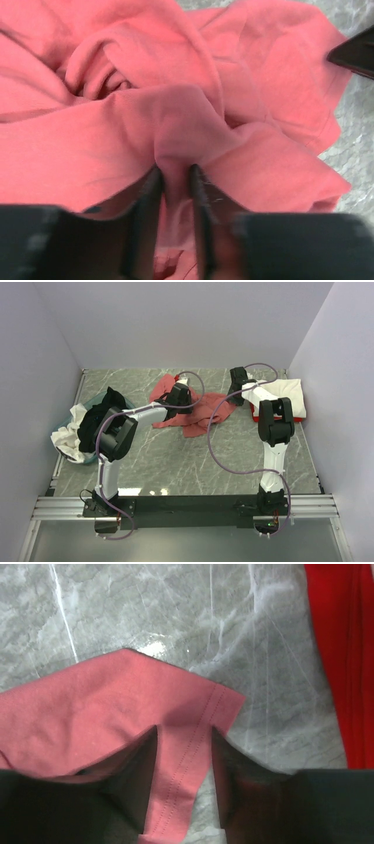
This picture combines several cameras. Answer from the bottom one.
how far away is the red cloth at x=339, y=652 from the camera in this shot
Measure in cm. 12.5 centimetres.
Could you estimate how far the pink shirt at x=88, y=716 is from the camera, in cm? I'd estimate 16.3 centimetres.
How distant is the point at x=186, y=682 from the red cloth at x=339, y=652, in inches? Around 3.5 inches, point to point.
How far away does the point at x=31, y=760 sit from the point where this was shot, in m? Looks like 0.174 metres.
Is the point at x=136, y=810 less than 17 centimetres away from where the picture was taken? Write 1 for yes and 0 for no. 1
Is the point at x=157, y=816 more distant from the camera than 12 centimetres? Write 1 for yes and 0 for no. 1
